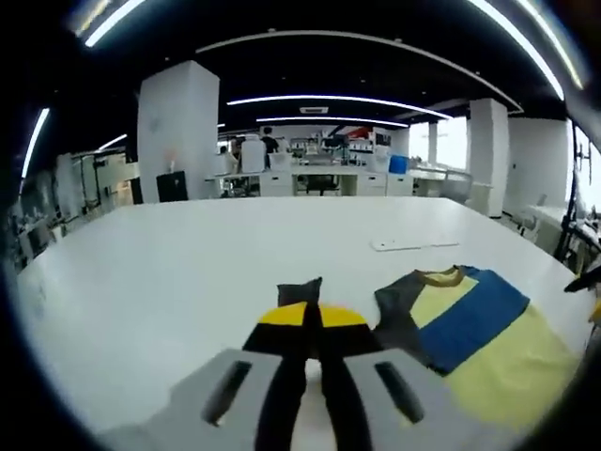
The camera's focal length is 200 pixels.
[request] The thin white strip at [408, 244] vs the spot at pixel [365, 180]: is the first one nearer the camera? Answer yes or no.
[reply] yes
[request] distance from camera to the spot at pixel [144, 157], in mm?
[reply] 2125 mm
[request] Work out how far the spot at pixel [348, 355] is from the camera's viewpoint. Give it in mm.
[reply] 62 mm
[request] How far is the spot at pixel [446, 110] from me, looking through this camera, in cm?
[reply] 380.7 cm
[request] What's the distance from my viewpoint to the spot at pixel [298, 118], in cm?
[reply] 565.6 cm
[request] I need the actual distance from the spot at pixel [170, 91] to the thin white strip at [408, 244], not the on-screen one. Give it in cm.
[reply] 332.7 cm
